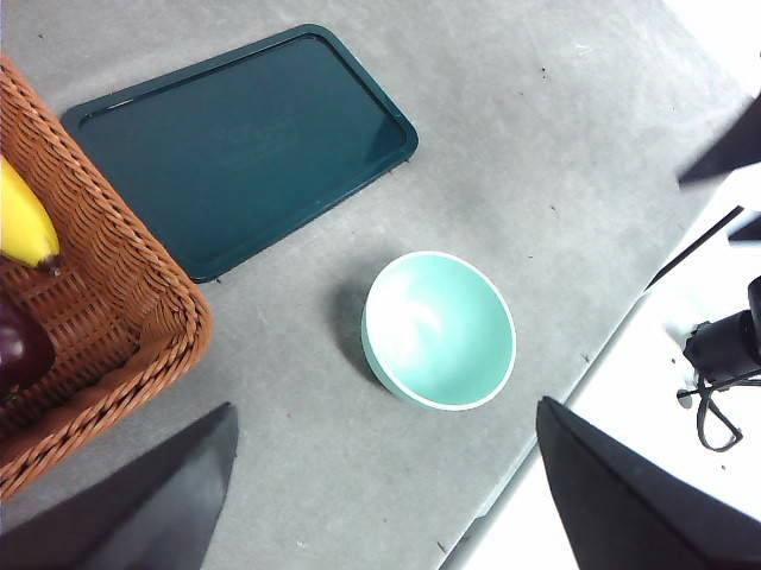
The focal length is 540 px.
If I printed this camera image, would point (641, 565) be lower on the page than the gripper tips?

yes

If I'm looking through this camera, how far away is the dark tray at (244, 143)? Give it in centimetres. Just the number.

44.8

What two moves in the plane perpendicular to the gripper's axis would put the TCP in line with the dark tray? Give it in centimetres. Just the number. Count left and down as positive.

(+12.1, -2.5)

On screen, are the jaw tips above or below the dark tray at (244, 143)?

below

